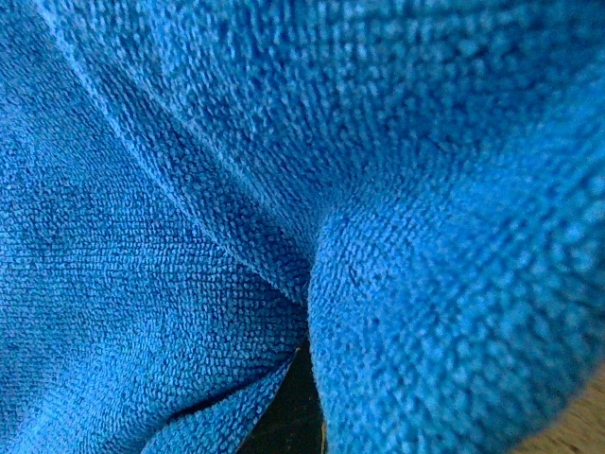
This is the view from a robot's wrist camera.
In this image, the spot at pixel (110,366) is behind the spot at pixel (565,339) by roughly 48 mm.
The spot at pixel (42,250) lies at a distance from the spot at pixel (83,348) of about 29 mm.
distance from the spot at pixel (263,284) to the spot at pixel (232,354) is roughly 17 mm
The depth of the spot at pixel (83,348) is 101 mm.
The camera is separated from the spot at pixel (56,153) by 88 mm.
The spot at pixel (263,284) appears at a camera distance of 82 mm.
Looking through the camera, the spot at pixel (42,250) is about 93 mm away.
